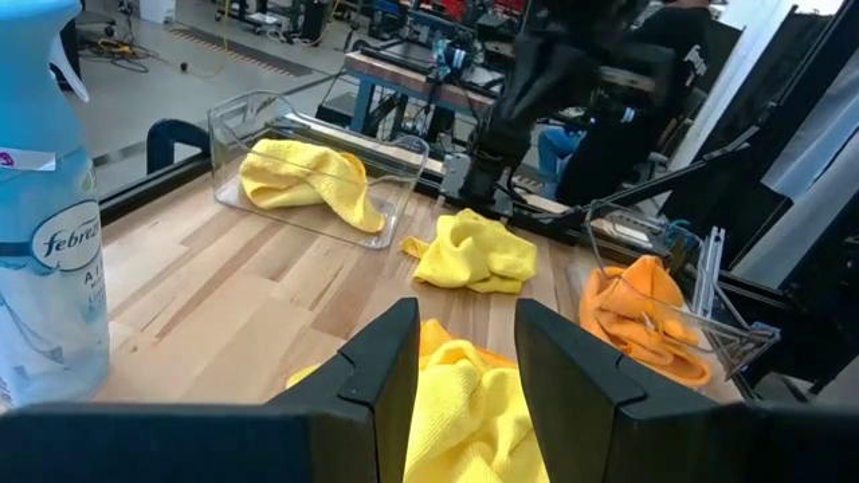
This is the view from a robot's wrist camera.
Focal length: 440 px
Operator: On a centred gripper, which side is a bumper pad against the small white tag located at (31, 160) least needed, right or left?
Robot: right
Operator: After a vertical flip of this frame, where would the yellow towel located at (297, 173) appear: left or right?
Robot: left
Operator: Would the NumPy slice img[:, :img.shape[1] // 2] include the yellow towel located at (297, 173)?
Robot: yes
